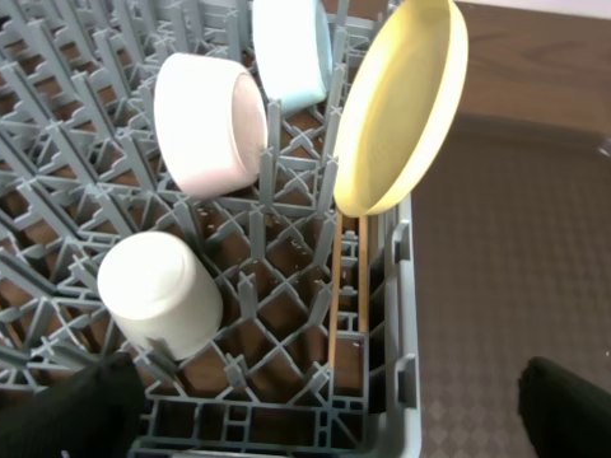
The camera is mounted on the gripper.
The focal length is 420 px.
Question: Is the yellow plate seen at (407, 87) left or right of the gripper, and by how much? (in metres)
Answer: 0.065 metres right

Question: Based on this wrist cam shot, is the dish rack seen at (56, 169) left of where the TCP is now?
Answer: yes

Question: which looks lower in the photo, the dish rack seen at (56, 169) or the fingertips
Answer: the fingertips

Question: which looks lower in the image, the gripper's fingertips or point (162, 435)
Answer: point (162, 435)

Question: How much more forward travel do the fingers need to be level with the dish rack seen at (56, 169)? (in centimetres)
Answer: roughly 29.7 centimetres

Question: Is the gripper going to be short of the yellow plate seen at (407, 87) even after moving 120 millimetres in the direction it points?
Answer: yes

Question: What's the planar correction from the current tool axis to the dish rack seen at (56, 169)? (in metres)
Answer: 0.256 metres left, 0.046 metres down

